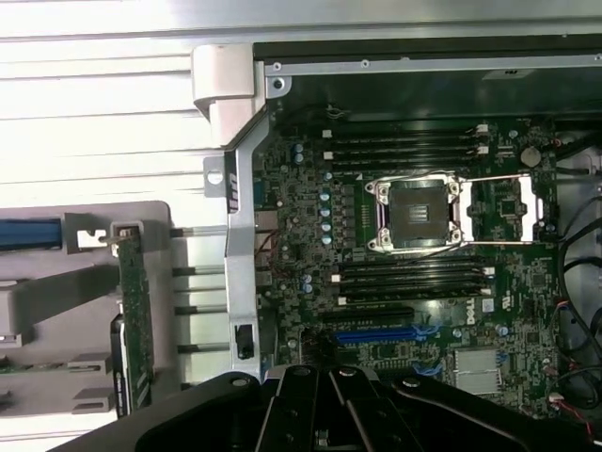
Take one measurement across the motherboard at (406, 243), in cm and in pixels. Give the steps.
True span ≈ 24.2 cm
Edges: (406, 122), (406, 368)
Span in pixels = 368 - 122 = 246 px
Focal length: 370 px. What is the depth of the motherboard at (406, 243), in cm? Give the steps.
Depth = focal length × true span / span in pixels = 370 × 24.2 / 246 = 36.4 cm
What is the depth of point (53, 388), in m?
0.368
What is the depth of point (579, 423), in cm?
36.6
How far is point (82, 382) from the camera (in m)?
0.367
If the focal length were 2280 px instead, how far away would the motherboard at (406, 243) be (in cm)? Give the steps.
Depth = focal length × true span / span in pixels = 2280 × 24.2 / 246 = 224.3 cm
